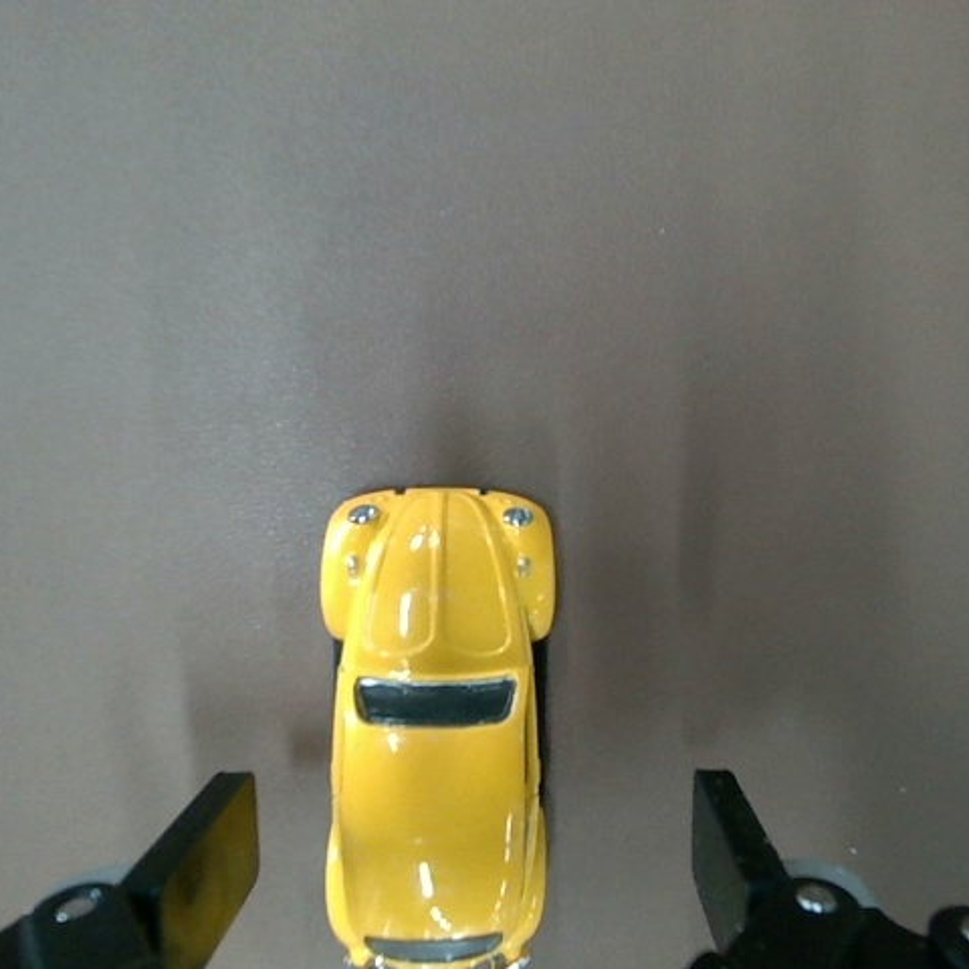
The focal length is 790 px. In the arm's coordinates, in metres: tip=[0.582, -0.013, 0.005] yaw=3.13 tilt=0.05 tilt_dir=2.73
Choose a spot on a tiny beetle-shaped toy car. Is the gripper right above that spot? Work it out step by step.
Tiny beetle-shaped toy car: pixel (437, 737)
Spot straight below the gripper: (476, 789)
Gap right in the image: about -0.007 m
Gap up in the image: about 0.018 m
Image right, in the arm's axes = (cos(yaw), sin(yaw)) = (cos(3.13), sin(3.13)) = (-1.000, 0.012)
Image up, in the arm's axes = (-sin(yaw), cos(yaw)) = (-0.012, -1.000)
Move = gap right * image right + gap up * image up = -0.007 * (-1.000, 0.012) + 0.018 * (-0.012, -1.000) = (0.007, -0.018) m
New position = tip + move = (0.582, -0.013) + (0.007, -0.018) = (0.589, -0.031) m
Length of the move = sqrt(0.007^2 + (-0.018)^2) = 0.019 m
Lined up (within 0.02 m)? 0.019 < 0.02, so yes
